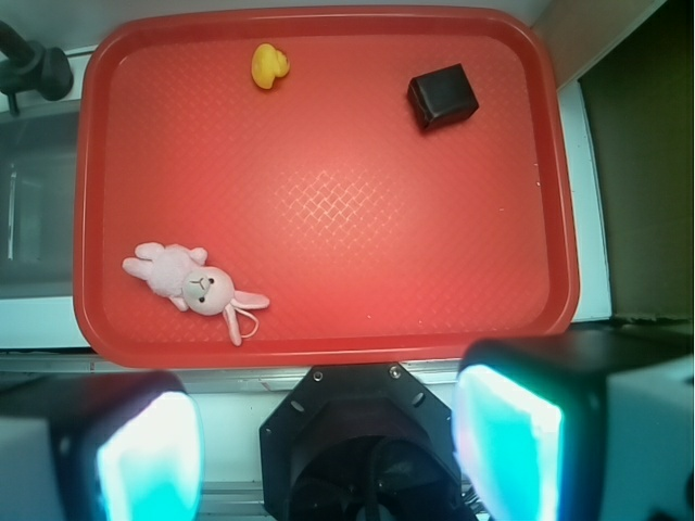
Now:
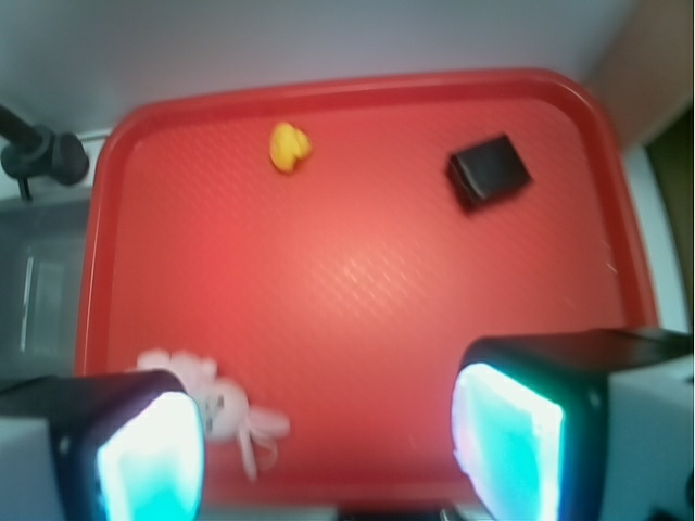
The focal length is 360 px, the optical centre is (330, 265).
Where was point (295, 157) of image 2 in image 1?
[275, 76]
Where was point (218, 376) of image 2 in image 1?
[207, 264]
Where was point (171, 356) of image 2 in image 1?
[164, 248]
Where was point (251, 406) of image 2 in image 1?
[236, 290]
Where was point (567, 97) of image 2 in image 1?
[515, 36]
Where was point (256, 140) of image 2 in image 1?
[238, 59]
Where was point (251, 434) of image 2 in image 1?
[236, 310]
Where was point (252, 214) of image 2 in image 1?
[234, 126]
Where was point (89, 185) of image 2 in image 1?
[75, 98]
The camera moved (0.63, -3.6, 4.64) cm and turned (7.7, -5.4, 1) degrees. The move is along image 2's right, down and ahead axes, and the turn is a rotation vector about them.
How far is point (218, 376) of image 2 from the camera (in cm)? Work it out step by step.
In image 1: (207, 264)
Lens distortion: small
Corrected for the turn = (207, 264) rotated by (-7.7, 5.4, -1) degrees = (243, 314)
Parallax in y = 314 - 376 = -62 px
Pixels from centre = 314 - 265 = 49 px
Depth = (focal length * move down - pixels from centre * move ahead) / parallax = (360 * (-3.6) - 49 * 4.64) / (-62) = (-1296 - 227.36) / (-62) = -1523.36 / (-62) = 24.6 cm
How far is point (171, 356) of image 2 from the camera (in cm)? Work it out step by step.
In image 1: (164, 248)
Lens distortion: small
Corrected for the turn = (164, 248) rotated by (-7.7, 5.4, -1) degrees = (203, 299)
Parallax in y = 299 - 356 = -57 px
Pixels from centre = 299 - 265 = 34 px
Depth = (focal length * move down - pixels from centre * move ahead) / parallax = (360 * (-3.6) - 34 * 4.64) / (-57) = (-1296 - 157.76) / (-57) = -1453.76 / (-57) = 25.5 cm
